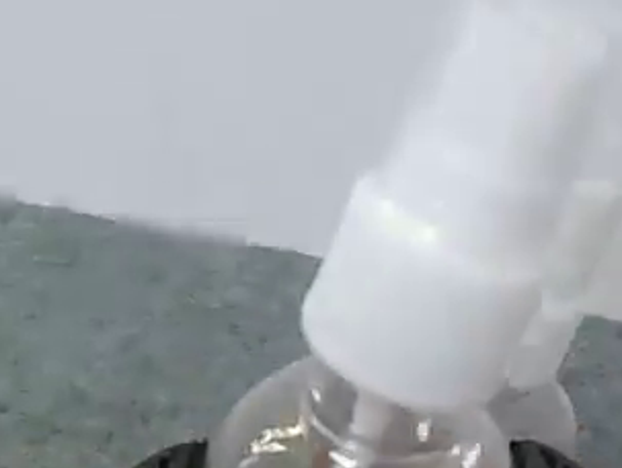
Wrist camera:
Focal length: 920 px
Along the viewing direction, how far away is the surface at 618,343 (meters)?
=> 0.432 meters.
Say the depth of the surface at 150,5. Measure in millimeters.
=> 426 millimeters.
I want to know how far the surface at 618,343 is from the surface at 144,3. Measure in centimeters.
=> 27.0 centimeters.
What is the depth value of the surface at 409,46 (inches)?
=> 15.8 inches.
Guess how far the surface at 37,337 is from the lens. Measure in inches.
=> 16.2 inches.
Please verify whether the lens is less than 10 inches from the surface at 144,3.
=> No.
